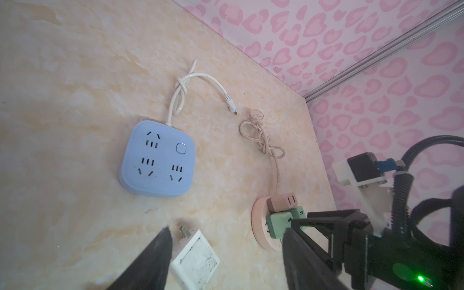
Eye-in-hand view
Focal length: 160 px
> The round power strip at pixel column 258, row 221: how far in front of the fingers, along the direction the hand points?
Around 16 cm to go.
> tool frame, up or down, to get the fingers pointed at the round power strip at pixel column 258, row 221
Move down.
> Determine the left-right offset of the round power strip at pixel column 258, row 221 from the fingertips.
Close to 6 cm right.
